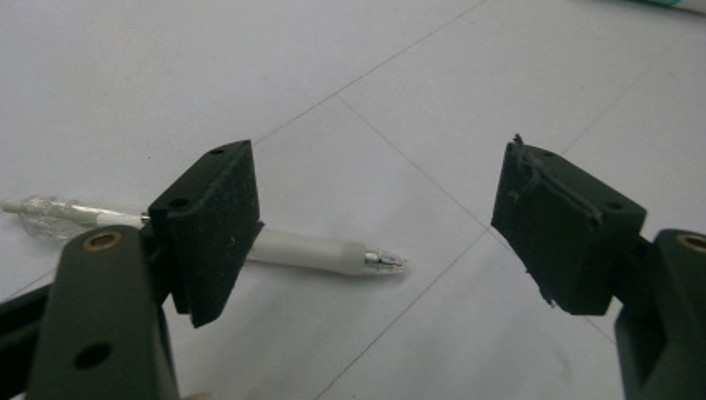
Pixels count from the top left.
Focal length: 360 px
Q: How far off is the spot at pixel (293, 375) from the spot at pixel (348, 45)?
A. 27.5 cm
B. 15.7 cm
A: B
Q: how far away is the spot at pixel (94, 214) from the camera in this shot
A. 6.9 cm
B. 3.5 cm
C. 13.5 cm
D. 26.4 cm
A: C
Q: Less than 20 cm from the camera: is that where the spot at pixel (433, 244) is?
A. No
B. Yes
A: B
Q: Quick one: the spot at pixel (348, 45) nearer the lens than the spot at pixel (490, 190)?
A. Yes
B. No
A: B
Q: What is the distance between the spot at pixel (518, 300) and the spot at pixel (94, 214), measured point to point?
A. 16.0 cm
B. 28.7 cm
A: A
Q: Estimate the distance between the camera and the spot at pixel (518, 300).
A. 13.0 cm
B. 42.3 cm
C. 23.4 cm
D. 7.2 cm
A: A
Q: In three-dimensional space, how far apart are the spot at pixel (490, 190) and the spot at pixel (172, 105)?
A. 55.9 cm
B. 14.7 cm
C. 35.8 cm
D. 22.9 cm
A: B
Q: Please tell me whether the spot at pixel (172, 105) or the spot at pixel (293, 375) is farther from the camera.
A. the spot at pixel (172, 105)
B. the spot at pixel (293, 375)
A: A
